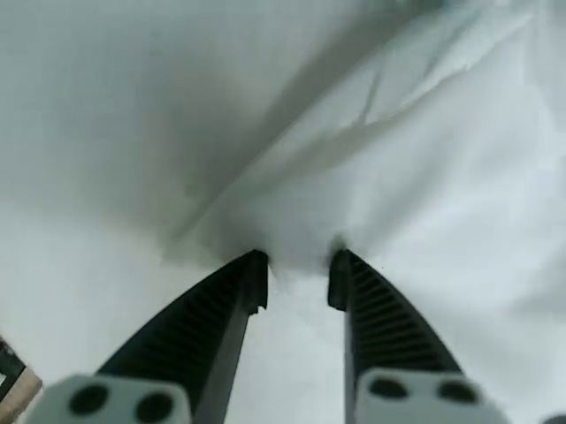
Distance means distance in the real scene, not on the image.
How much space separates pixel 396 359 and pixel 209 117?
75 mm

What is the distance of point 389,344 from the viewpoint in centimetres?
9.1

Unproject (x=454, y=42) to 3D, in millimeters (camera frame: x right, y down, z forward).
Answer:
(40, -42, 98)

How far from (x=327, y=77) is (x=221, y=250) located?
62 millimetres

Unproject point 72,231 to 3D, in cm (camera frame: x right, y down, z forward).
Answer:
(-6.7, 0.6, 12.3)

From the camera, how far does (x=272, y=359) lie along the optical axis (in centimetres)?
14.9

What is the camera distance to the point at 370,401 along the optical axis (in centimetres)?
7.2

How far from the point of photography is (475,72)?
0.103 m

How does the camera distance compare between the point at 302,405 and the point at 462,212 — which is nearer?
the point at 462,212

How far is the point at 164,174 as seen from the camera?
0.114 m

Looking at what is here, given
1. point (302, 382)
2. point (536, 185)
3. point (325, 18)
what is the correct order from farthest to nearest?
point (302, 382)
point (536, 185)
point (325, 18)

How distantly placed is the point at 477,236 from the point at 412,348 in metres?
0.053

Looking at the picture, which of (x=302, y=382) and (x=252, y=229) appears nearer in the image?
(x=252, y=229)

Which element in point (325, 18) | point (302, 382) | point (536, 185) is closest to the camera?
point (325, 18)

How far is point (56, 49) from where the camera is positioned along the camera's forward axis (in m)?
0.098

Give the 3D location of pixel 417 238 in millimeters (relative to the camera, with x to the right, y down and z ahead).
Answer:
(40, 8, 125)

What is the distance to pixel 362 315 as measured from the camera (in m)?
0.101

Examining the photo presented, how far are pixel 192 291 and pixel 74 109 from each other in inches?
2.25

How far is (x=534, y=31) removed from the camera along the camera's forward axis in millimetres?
98

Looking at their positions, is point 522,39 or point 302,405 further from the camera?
point 302,405

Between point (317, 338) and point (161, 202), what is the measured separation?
0.240 ft

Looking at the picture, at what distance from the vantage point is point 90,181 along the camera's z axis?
4.53 inches
